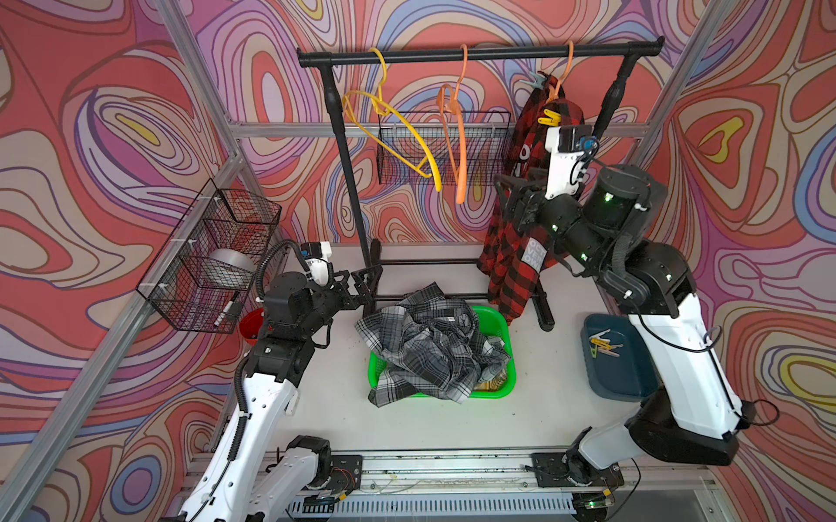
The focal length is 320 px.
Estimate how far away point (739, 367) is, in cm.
66.5
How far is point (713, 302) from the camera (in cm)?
72.5
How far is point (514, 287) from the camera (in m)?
0.802
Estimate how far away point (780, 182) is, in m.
0.590
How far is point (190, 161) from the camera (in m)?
0.776
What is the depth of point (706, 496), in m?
0.724
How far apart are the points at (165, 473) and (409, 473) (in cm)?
53.3
